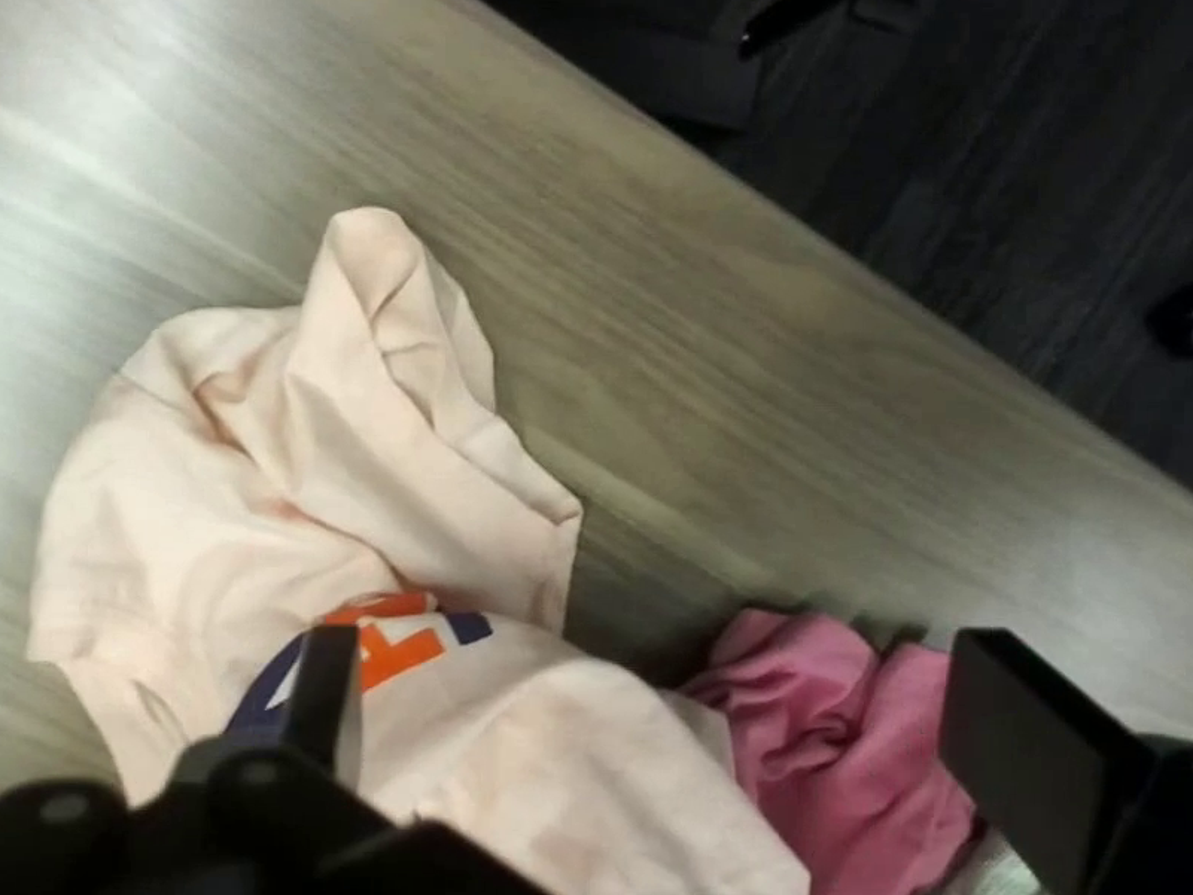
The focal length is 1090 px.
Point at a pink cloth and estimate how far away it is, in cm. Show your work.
Pixel: (840, 761)
Edge pixels: (778, 612), (942, 884)
Span in pixels = √((942 − 778)² + (884 − 612)²) = 318 px
True span ≈ 11.2 cm
Distance = focal length × true span / span in pixels = 1090 × 11.2 / 318 = 38.4 cm
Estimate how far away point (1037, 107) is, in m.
1.132
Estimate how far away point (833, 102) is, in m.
1.107
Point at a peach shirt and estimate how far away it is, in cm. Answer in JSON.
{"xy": [385, 521], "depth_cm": 35.5}
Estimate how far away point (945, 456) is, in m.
0.398
